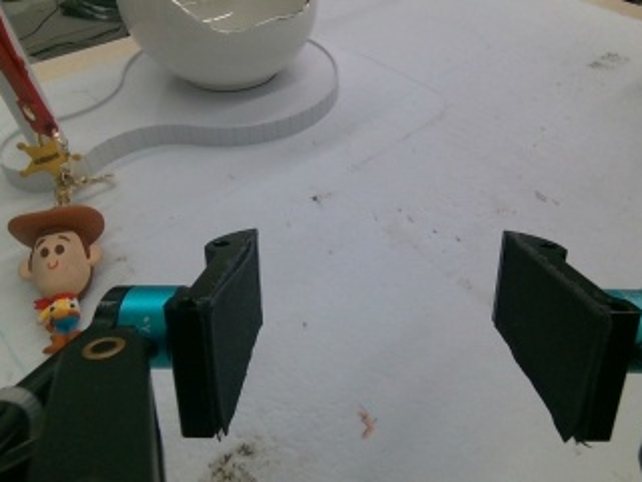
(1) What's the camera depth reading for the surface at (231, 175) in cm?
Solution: Approx. 28.1 centimetres
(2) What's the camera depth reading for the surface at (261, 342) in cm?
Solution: Approx. 20.3 centimetres
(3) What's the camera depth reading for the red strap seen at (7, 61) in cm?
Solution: Approx. 20.4 centimetres
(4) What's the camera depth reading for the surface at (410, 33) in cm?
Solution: Approx. 43.9 centimetres
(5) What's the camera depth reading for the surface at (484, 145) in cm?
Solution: Approx. 31.4 centimetres
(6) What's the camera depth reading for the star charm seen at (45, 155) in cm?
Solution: Approx. 23.9 centimetres
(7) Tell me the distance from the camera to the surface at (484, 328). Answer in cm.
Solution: Approx. 21.1 centimetres
